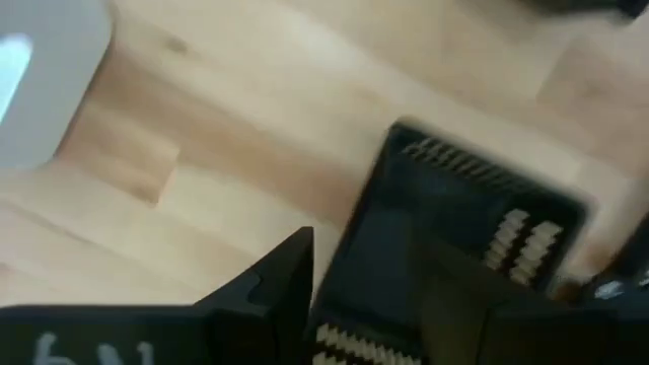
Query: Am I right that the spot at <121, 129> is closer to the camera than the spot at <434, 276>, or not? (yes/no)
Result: No
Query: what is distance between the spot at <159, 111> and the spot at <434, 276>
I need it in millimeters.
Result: 197
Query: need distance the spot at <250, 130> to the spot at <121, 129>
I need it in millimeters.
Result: 84
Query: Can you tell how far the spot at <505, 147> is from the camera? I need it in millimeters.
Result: 213
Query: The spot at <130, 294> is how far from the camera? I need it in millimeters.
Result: 234
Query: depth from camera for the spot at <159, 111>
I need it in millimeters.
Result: 208
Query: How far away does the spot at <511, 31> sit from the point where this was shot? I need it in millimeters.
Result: 199
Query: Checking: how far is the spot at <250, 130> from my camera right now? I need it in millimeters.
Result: 211
